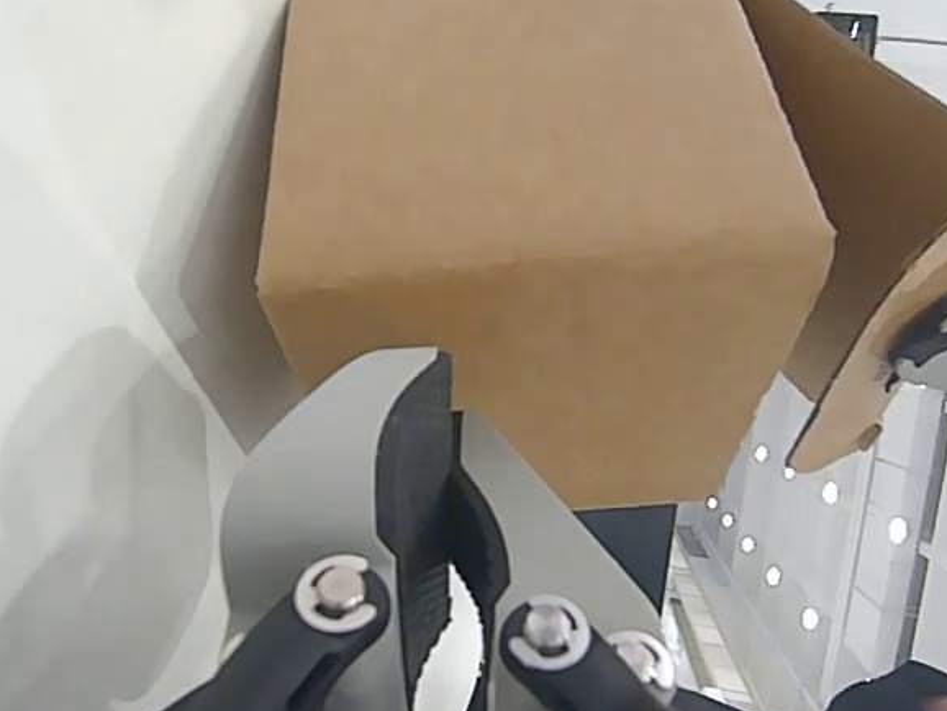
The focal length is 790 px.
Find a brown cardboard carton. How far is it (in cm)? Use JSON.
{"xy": [515, 184], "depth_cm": 12.2}
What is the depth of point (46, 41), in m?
0.087
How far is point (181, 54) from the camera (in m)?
0.116
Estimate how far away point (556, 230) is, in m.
0.117
